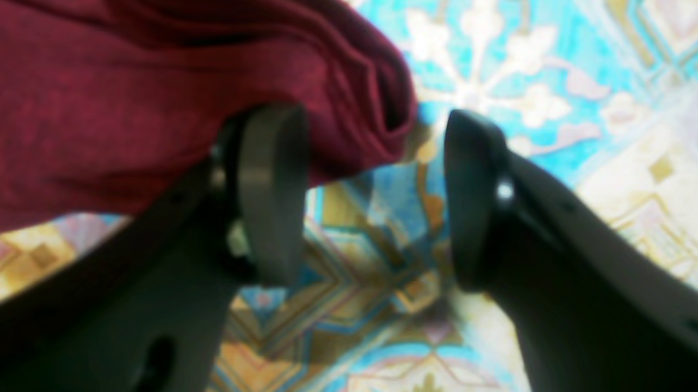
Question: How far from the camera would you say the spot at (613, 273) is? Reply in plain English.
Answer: 2.4 inches from the camera.

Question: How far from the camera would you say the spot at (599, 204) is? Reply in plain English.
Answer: 5.4 inches from the camera.

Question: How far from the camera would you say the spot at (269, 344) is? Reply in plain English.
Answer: 6.1 inches from the camera.

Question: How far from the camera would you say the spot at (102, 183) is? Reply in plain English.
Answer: 4.9 inches from the camera.

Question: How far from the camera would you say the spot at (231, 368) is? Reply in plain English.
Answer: 6.3 inches from the camera.

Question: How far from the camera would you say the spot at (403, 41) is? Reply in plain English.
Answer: 5.0 inches from the camera.

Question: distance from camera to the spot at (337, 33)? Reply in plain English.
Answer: Somewhere near 4.4 inches.

